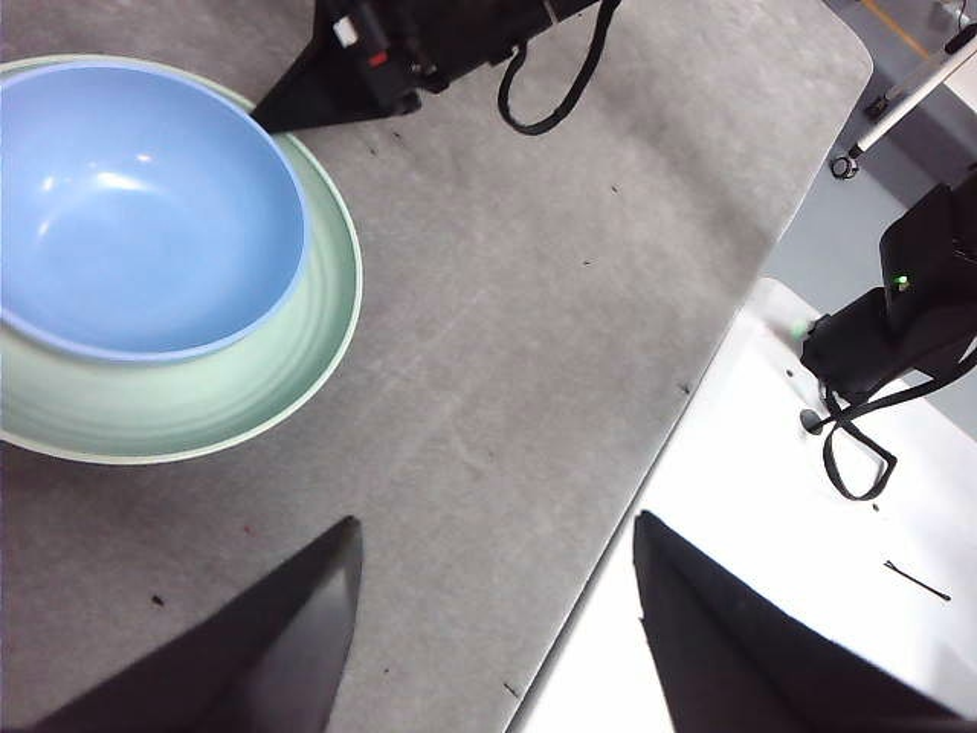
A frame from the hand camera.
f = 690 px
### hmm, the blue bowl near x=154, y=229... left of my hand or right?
Easy: left.

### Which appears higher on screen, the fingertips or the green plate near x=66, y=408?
In the 2D image, the green plate near x=66, y=408 appears higher than the fingertips.

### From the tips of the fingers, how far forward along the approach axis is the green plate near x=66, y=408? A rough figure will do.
5 in from the fingertips.

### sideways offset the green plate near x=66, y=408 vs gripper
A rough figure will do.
For the green plate near x=66, y=408: 6 in to the left.

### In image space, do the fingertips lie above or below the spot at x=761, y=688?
The fingertips appear above the spot at x=761, y=688 in the photo.

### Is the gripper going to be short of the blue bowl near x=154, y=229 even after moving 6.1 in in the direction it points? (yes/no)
Yes

